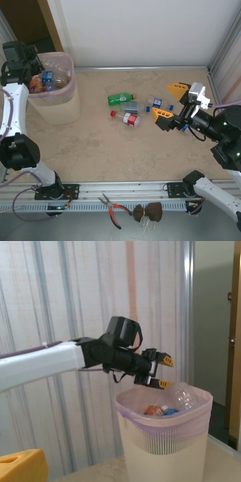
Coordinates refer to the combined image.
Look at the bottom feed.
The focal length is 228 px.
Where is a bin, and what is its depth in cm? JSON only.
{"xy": [164, 471], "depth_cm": 58.3}
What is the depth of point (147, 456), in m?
0.58
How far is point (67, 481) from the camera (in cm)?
76.4
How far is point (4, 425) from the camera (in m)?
0.72
